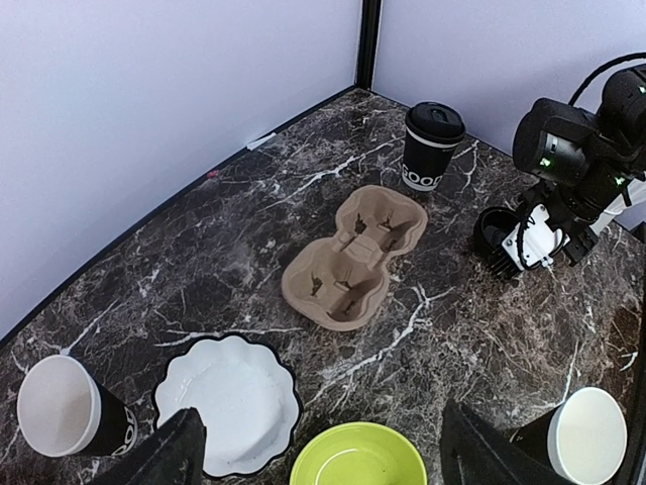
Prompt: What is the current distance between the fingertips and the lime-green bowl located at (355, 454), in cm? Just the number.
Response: 23.6

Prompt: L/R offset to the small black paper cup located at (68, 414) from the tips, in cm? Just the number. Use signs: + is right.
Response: -23.2

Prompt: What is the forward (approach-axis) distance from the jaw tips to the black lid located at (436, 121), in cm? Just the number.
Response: 39.5

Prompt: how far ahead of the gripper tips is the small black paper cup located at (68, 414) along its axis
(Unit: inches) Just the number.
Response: 3.5

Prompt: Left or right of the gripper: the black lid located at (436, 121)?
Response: right

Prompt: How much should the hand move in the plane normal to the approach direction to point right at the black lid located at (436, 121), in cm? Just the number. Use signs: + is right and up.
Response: 15.9, 6.4

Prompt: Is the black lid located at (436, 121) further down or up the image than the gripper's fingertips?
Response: up

